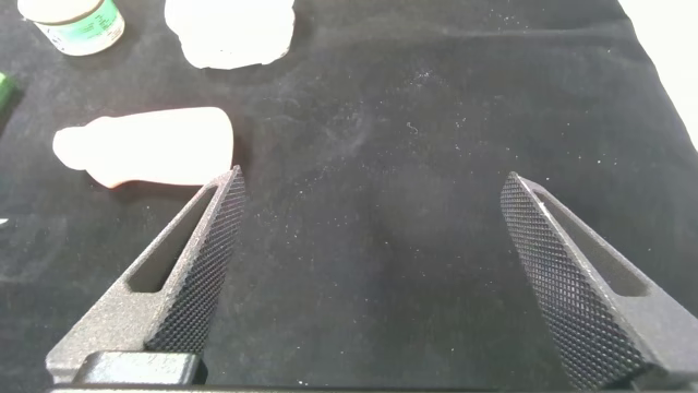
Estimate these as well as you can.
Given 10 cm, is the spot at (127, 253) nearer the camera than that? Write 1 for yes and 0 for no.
0

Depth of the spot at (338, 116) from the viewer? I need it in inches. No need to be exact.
Approximately 11 in.

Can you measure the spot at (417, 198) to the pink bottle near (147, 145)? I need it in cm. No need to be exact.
18 cm or so.

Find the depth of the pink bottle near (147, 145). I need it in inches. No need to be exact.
Around 9 in.

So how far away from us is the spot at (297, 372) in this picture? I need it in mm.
The camera is 191 mm from the spot at (297, 372).

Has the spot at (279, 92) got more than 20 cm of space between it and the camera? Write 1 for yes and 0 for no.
1

